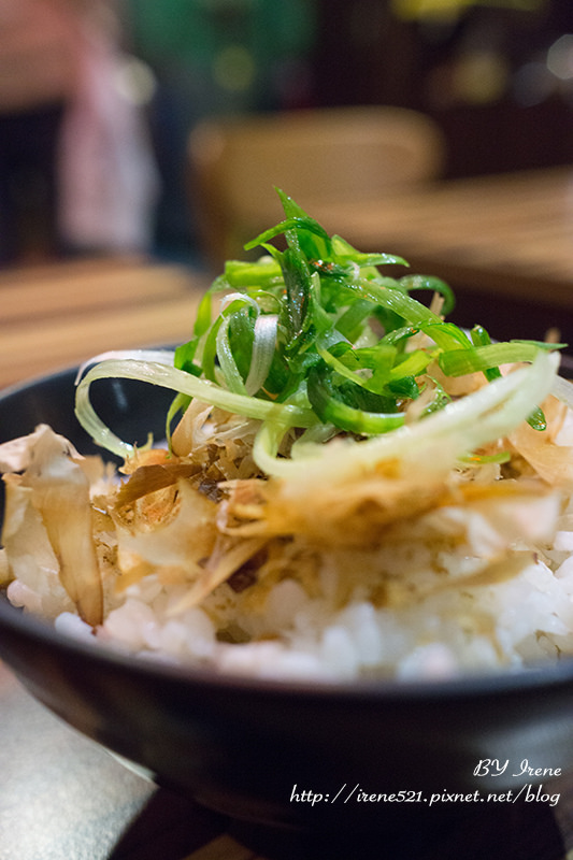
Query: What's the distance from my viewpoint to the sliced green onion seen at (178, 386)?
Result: That's 19.1 centimetres.
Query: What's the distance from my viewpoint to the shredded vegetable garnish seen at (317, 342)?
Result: That's 19.2 centimetres.
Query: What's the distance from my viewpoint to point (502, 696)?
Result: That's 14.2 centimetres.
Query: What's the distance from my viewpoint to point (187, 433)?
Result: That's 19.5 centimetres.
